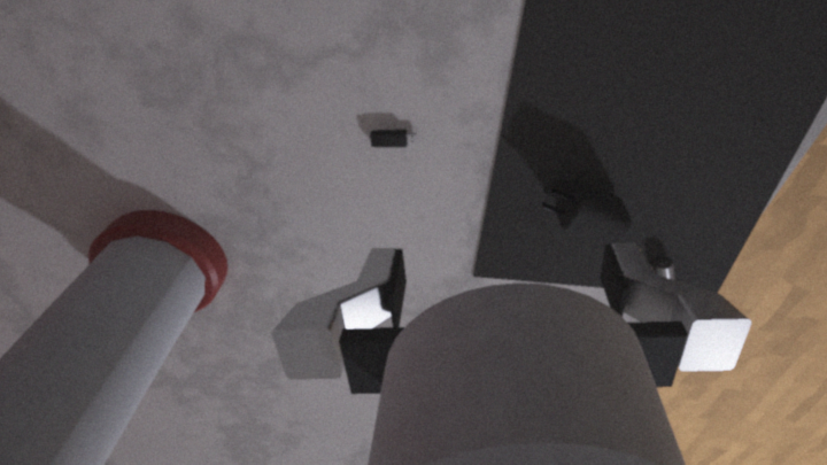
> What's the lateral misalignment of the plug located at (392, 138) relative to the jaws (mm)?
left: 65 mm
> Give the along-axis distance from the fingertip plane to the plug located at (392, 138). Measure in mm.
148 mm
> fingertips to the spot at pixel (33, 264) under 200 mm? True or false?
false
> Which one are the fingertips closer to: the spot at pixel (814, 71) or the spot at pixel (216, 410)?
the spot at pixel (814, 71)
